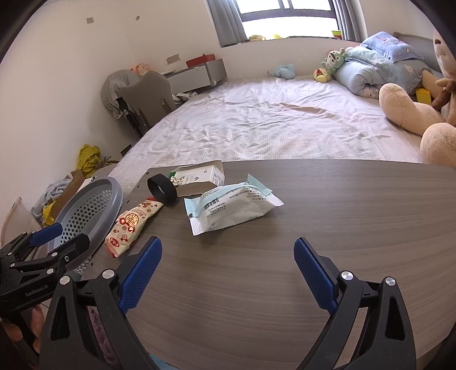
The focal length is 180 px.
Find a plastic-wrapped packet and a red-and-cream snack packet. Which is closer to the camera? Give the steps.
Plastic-wrapped packet: at (225, 206), depth ≈ 19.4 cm
Red-and-cream snack packet: at (130, 222), depth ≈ 22.6 cm
Depths: 19.4 < 22.6
Closer: plastic-wrapped packet
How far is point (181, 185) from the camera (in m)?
0.257
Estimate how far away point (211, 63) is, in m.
1.161
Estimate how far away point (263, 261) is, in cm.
16.9
